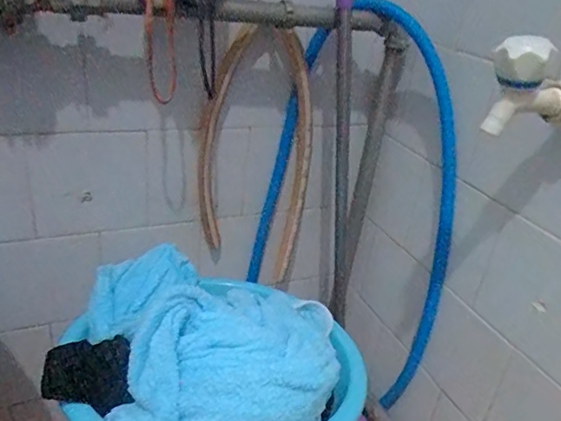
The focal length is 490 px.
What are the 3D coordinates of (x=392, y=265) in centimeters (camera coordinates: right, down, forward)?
(18.5, 9.2, 81.3)

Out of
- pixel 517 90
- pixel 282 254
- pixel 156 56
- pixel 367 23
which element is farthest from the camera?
pixel 282 254

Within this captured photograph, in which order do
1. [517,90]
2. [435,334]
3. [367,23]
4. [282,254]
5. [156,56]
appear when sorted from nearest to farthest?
[517,90] < [156,56] < [367,23] < [435,334] < [282,254]

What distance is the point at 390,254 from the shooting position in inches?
32.07

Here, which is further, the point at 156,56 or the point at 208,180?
the point at 208,180

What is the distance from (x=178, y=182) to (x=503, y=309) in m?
0.470

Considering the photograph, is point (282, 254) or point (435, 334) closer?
point (435, 334)

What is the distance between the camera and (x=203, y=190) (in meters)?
0.734

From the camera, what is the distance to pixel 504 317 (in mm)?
601

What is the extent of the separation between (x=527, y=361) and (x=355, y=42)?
454 mm

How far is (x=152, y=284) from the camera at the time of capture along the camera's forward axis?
0.605m

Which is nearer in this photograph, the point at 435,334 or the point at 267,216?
the point at 435,334

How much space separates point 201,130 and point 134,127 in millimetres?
90

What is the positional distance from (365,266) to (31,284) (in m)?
0.529

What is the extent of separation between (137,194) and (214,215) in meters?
0.121

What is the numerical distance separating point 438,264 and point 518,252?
0.131 metres

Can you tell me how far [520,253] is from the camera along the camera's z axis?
0.570 meters

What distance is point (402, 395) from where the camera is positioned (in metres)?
0.786

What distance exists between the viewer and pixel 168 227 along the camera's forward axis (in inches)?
29.17

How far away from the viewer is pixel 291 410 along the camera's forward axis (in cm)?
41.5

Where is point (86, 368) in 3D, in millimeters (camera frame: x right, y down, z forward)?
(-191, 155, 481)

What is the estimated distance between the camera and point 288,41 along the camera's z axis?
2.160ft

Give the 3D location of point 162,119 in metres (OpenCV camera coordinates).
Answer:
(-0.157, -0.121, 0.654)
